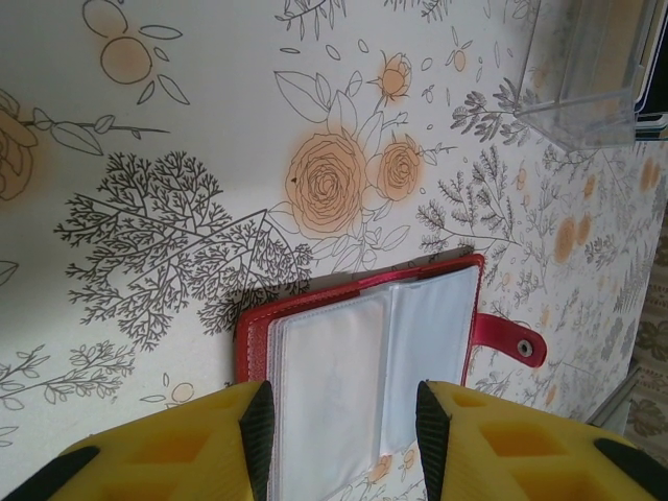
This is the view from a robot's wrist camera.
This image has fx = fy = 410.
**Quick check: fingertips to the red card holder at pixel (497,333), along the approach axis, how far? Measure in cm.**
about 13.0 centimeters

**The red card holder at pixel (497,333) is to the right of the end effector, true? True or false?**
true

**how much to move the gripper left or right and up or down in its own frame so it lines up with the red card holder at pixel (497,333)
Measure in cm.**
9.5 centimeters to the right / 8.0 centimeters down

